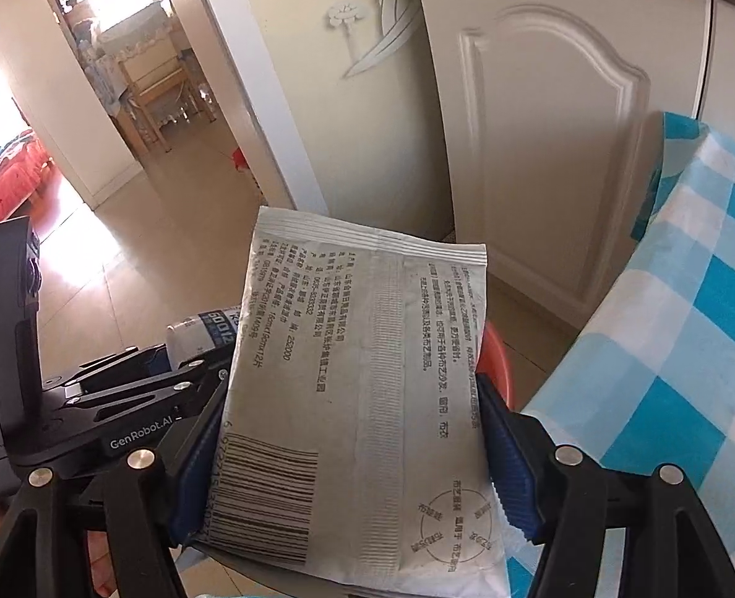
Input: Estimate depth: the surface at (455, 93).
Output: Around 53.0 cm
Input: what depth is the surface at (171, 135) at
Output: Around 222.0 cm
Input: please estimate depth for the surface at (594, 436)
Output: Around 14.4 cm
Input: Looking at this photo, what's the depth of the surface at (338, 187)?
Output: Around 66.3 cm
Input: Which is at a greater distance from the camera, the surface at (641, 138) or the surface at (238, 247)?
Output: The surface at (238, 247)
